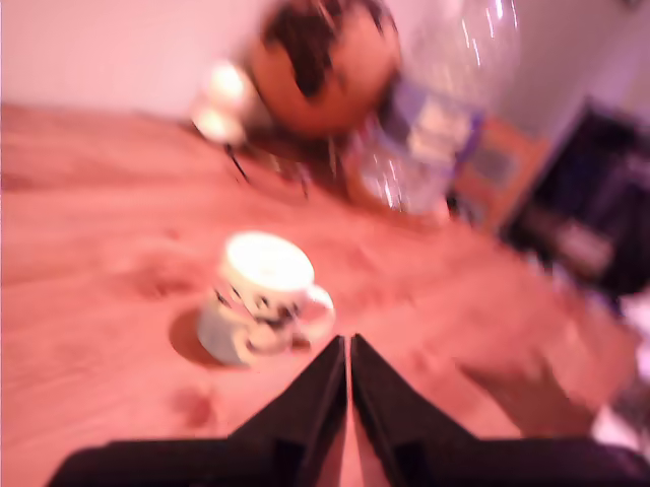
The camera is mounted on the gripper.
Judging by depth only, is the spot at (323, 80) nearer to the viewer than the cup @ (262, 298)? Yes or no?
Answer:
no
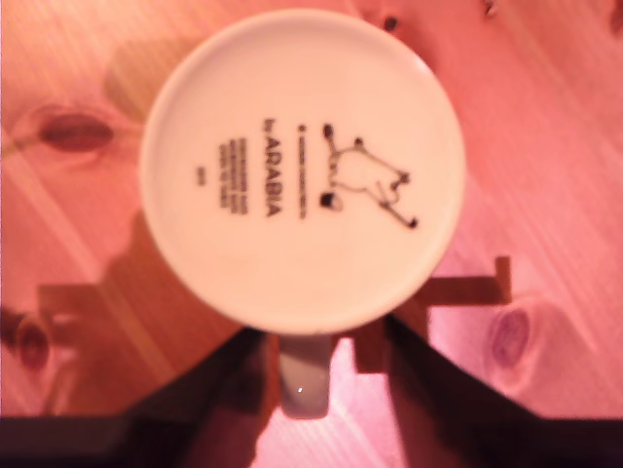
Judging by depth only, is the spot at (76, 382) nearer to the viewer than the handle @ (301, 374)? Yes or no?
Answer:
no
